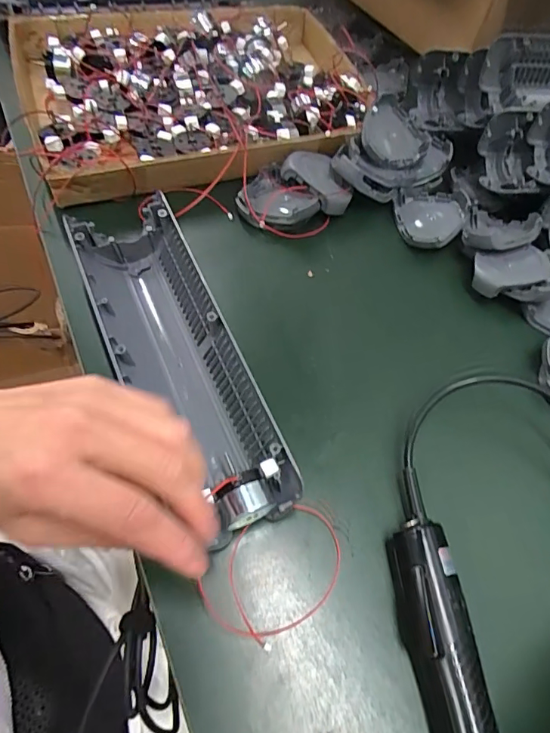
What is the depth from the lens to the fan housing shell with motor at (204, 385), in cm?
37.8
